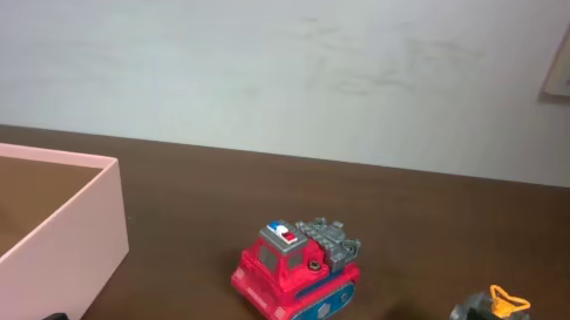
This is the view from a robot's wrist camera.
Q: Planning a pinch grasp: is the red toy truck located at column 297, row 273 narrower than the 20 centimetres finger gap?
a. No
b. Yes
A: b
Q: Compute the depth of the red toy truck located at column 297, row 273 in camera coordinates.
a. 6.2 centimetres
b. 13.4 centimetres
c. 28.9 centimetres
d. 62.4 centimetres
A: c
